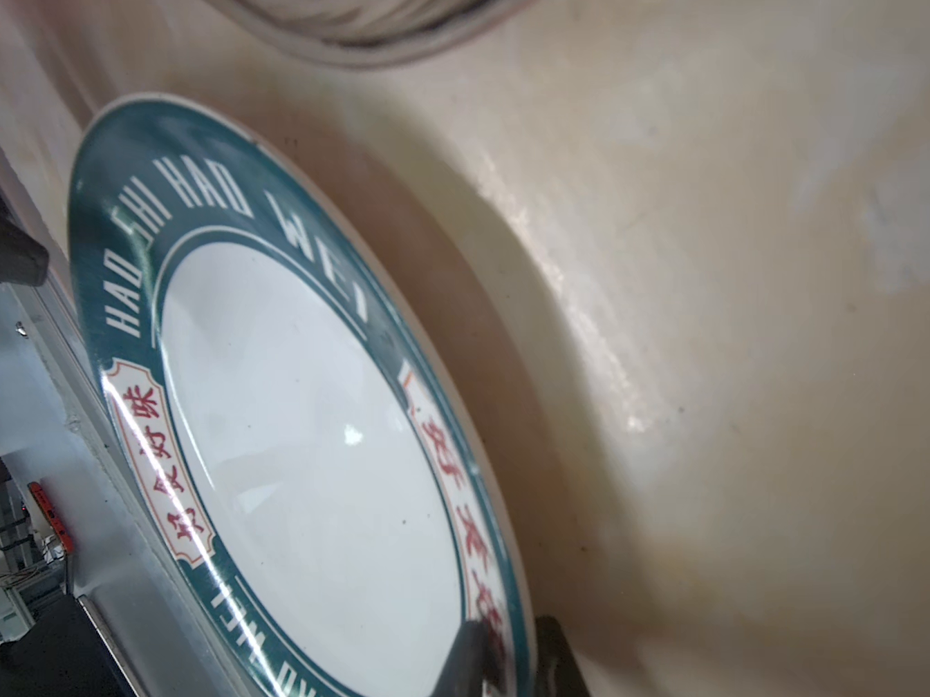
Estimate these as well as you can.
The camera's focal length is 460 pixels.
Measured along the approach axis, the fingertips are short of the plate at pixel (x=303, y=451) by 0.04 m.
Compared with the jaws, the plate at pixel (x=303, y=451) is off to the left.
